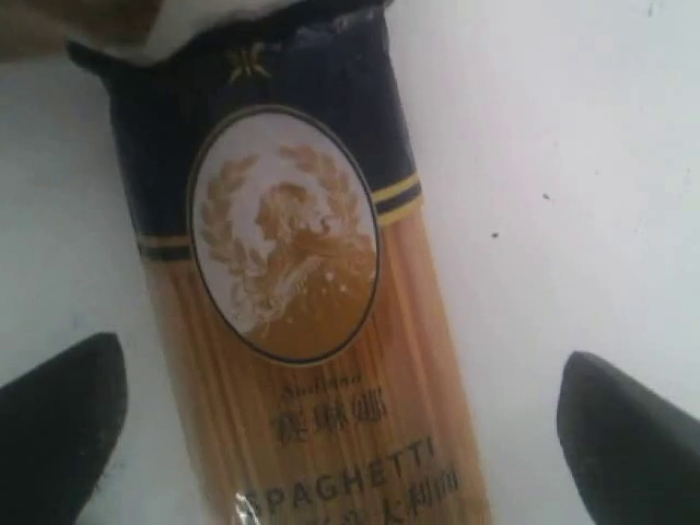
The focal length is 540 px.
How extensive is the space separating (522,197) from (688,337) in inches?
3.12

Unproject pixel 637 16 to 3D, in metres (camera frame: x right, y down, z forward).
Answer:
(0.097, -0.075, 0.183)

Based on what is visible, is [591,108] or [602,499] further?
[591,108]

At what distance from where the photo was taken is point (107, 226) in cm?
16.8

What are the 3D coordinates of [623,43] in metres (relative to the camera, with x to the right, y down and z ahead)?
(0.093, -0.066, 0.183)

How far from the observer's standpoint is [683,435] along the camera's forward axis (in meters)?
0.085

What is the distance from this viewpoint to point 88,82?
0.543 feet

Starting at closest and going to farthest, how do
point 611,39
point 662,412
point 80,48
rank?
point 662,412 → point 80,48 → point 611,39

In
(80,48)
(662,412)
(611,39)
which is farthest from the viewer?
(611,39)

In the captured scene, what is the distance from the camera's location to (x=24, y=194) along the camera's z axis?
0.165m

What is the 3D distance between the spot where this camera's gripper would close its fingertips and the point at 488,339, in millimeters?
81

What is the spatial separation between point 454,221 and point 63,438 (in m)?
0.127

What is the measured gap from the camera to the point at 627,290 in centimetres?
18.9

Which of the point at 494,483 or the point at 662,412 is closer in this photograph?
the point at 662,412

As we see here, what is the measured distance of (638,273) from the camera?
189 millimetres

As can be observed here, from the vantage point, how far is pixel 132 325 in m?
0.171

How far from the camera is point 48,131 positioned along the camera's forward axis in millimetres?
165

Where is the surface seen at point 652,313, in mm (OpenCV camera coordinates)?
(106, 26, 190)

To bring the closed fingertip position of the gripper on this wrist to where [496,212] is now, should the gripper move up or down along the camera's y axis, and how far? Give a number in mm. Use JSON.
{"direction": "up", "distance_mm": 41}

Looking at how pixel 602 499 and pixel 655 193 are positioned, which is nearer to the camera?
pixel 602 499

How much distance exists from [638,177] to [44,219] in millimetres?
194

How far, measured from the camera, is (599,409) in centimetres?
10.5

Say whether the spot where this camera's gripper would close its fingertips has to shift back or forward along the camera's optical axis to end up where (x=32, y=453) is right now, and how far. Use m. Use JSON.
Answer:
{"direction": "back", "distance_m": 0.034}

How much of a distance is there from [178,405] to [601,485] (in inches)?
4.78

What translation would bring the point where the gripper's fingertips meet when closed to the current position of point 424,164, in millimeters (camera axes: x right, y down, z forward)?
(26, -57, 58)

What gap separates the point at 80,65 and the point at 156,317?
78 mm

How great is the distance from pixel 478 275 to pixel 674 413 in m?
0.092
